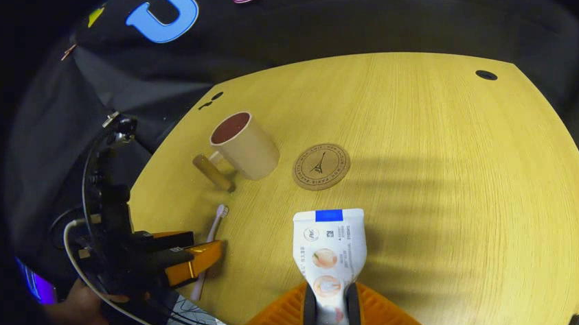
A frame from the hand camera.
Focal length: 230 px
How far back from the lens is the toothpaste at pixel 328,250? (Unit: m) About 0.122 m
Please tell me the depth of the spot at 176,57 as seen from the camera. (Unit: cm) About 66.1 cm
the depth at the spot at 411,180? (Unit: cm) About 25.4 cm
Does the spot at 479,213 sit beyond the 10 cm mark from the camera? Yes
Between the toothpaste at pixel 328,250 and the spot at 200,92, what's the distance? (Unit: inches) About 36.1 in
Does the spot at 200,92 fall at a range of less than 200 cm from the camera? Yes
